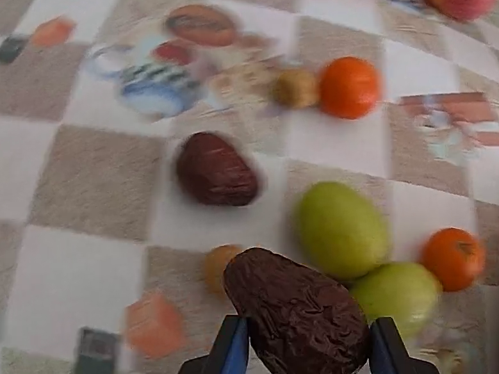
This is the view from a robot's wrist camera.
Looking through the back of a transparency of this image, is the dark wrinkled date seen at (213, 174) on the right or left of the dark brown wrinkled fruit seen at (305, 325)?
right
Dragging both straight at the camera, does the dark brown wrinkled fruit seen at (305, 325) reach it before the dark wrinkled date?
yes
With focus locked on the dark brown wrinkled fruit seen at (305, 325), does the dark wrinkled date sit behind the focus or in front of the focus?
behind the focus
